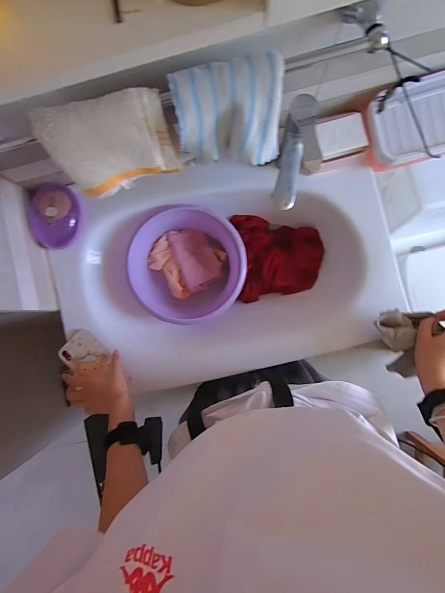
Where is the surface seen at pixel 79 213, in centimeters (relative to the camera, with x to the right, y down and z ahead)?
(-29.7, -17.3, 62.1)

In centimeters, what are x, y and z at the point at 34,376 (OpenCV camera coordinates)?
(-56.3, 24.0, 89.6)

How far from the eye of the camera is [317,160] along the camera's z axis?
453mm

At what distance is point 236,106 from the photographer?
15.15 inches

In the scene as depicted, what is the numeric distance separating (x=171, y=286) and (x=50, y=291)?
0.251m

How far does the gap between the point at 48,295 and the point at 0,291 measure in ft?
0.387

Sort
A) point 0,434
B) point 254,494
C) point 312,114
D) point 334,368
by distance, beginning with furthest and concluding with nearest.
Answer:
point 334,368
point 0,434
point 312,114
point 254,494

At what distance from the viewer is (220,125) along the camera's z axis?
0.414 metres

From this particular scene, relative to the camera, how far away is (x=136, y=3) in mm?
233

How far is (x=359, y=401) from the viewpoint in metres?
0.472

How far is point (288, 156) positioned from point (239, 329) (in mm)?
397

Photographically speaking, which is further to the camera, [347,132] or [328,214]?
[328,214]

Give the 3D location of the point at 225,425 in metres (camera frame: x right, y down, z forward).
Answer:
(0.003, 0.152, 0.353)

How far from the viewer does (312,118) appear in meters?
0.445

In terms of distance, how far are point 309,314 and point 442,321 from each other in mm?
250

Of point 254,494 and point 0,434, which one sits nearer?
point 254,494

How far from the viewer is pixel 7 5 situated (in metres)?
0.240

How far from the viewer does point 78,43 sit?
0.236m

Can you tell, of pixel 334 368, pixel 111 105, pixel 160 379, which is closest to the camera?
pixel 111 105

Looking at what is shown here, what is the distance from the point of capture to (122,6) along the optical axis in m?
0.233

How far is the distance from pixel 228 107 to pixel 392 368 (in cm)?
54.5

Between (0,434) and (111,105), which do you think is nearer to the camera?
(111,105)
